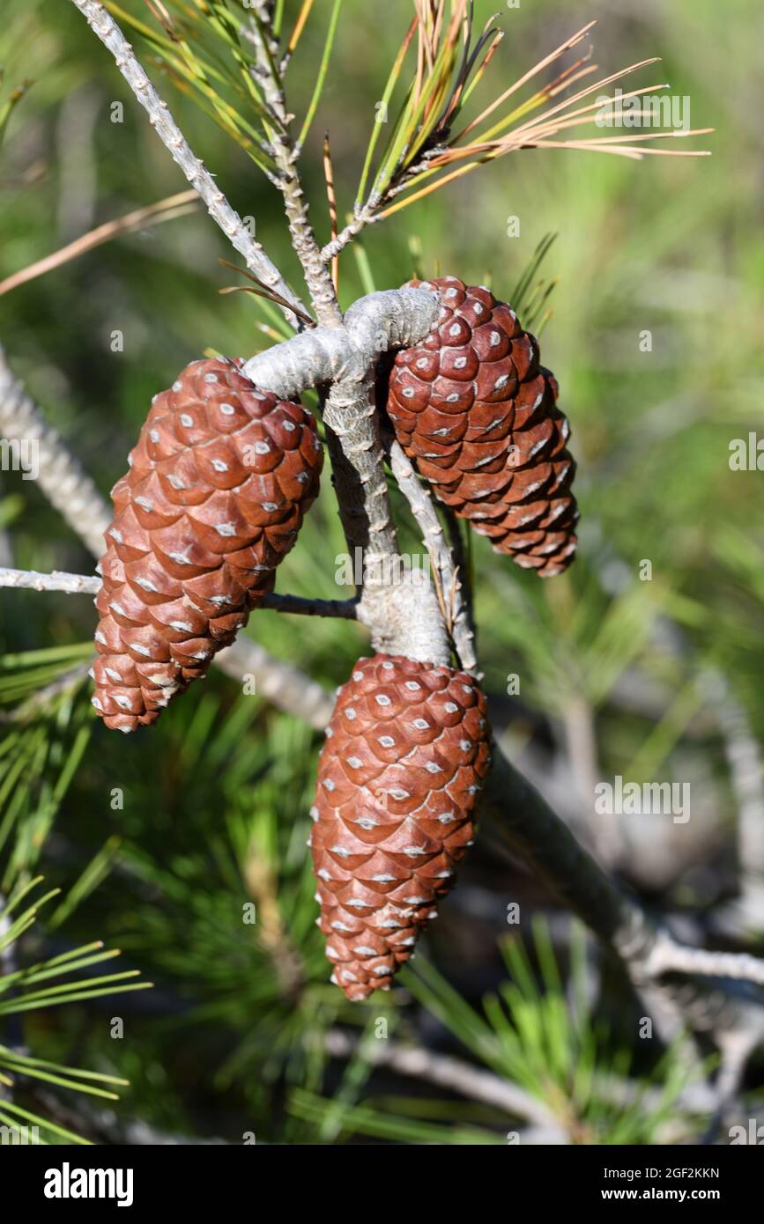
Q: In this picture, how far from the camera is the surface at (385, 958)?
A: 368 millimeters from the camera.
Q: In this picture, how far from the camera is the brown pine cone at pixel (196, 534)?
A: 319 millimeters from the camera.
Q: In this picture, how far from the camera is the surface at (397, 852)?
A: 353 millimeters from the camera.
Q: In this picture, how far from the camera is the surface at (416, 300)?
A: 343 millimeters from the camera.
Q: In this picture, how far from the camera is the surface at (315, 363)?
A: 326 millimeters from the camera.
